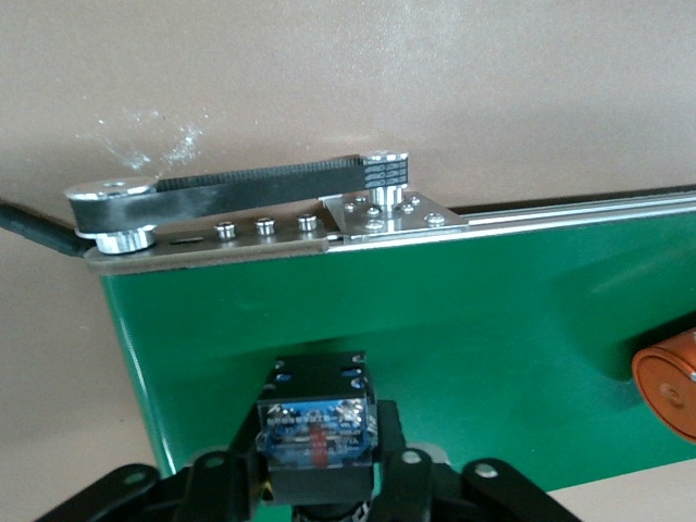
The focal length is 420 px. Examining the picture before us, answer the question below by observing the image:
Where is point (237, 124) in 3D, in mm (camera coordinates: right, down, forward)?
(-52, -64, 191)

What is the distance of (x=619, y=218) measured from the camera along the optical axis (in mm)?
173

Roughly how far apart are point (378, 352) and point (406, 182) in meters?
0.073

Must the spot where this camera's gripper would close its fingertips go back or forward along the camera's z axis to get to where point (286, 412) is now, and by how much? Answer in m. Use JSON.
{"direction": "back", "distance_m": 0.034}

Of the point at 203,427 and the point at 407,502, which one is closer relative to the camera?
the point at 407,502

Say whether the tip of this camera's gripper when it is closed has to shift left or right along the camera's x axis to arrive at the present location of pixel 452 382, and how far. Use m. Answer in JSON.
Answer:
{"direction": "right", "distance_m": 0.054}

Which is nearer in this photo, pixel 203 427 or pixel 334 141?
pixel 203 427

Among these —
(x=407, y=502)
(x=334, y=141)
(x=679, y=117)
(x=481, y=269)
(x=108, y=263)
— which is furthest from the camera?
(x=679, y=117)

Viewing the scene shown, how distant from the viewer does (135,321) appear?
0.478 ft

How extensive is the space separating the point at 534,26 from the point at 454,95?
0.163 feet

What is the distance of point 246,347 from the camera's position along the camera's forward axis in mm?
157

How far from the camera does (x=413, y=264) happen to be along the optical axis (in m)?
0.157

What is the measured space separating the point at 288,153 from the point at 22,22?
112 mm

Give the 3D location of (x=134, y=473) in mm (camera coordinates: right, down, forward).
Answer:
(-56, 53, 107)

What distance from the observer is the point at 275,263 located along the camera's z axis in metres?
0.147

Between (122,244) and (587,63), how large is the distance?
9.11 inches

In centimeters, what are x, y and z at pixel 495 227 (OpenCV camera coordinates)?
(5.6, -1.5, 16.4)

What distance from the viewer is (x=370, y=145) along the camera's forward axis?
207 mm

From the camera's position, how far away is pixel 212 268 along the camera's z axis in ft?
0.469

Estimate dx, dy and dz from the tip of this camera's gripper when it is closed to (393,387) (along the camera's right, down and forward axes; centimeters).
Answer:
(2.8, -1.1, 1.1)

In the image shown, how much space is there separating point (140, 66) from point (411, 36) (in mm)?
119

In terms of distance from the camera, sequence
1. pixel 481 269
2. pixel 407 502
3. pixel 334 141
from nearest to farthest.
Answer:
pixel 407 502
pixel 481 269
pixel 334 141

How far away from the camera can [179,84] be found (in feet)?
0.593

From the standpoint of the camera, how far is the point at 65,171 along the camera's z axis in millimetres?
184

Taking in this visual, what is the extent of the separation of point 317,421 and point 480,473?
4.9 cm

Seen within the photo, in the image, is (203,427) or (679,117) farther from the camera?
(679,117)

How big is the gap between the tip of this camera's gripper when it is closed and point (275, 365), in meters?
0.032
